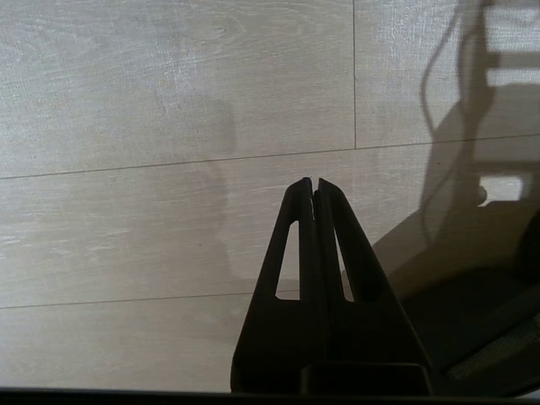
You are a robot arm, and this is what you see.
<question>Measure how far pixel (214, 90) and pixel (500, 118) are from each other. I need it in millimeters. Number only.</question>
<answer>326</answer>
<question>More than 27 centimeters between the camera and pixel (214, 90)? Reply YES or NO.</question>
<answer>YES.</answer>
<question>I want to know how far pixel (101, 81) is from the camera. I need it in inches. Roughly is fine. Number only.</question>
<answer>16</answer>
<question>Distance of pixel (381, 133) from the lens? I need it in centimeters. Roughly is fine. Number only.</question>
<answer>42</answer>
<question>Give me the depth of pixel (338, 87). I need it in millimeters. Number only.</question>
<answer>402</answer>
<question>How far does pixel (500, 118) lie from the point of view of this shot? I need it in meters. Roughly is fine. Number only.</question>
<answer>0.41</answer>
